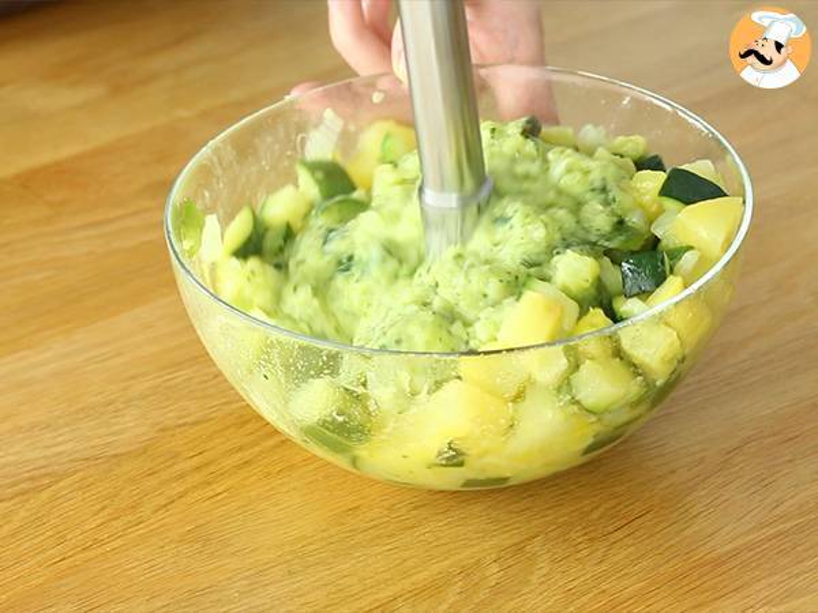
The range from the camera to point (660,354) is 76.4 centimeters.
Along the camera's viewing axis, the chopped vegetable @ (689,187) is 83.4 centimeters out.
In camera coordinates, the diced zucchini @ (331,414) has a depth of 76.8 centimeters.
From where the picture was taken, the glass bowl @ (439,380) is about 74.2 centimeters away.
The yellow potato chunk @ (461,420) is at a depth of 74.7 centimeters.
